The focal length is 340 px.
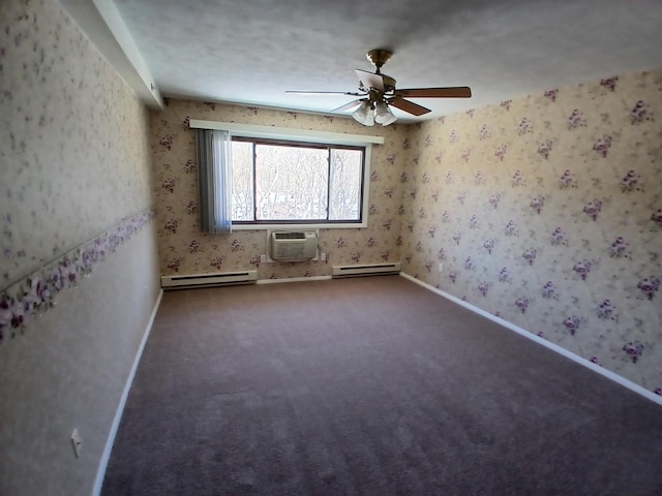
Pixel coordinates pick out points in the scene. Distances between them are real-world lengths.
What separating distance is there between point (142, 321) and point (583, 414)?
10.5ft

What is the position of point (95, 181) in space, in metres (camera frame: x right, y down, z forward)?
(-1.21, -0.34, 1.73)

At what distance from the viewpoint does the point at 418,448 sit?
5.77 ft

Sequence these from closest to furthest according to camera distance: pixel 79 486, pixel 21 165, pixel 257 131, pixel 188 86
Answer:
1. pixel 21 165
2. pixel 79 486
3. pixel 188 86
4. pixel 257 131

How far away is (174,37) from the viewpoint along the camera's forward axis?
6.51ft

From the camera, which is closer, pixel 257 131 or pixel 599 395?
pixel 599 395

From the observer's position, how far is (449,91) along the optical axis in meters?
2.05

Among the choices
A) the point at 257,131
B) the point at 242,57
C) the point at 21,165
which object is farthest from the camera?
the point at 257,131

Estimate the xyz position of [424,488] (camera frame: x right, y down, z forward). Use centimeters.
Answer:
(43, 110, 154)

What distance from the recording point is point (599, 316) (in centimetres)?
258

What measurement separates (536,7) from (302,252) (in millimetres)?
3311

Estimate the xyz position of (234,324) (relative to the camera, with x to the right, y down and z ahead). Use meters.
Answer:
(-0.90, 0.72, 3.15)

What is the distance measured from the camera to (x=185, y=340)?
282 cm

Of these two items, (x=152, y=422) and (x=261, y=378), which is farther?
(x=261, y=378)

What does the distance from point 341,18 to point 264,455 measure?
222 cm

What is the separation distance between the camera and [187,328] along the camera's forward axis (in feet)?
10.00

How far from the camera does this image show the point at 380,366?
8.30ft

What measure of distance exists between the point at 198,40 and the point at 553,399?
3.19 metres

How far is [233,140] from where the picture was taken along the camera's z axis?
4.03 m

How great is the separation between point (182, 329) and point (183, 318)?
234 mm

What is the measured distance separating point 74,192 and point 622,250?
11.0 ft

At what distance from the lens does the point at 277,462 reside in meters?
1.65

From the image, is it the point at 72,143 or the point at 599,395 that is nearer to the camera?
the point at 72,143
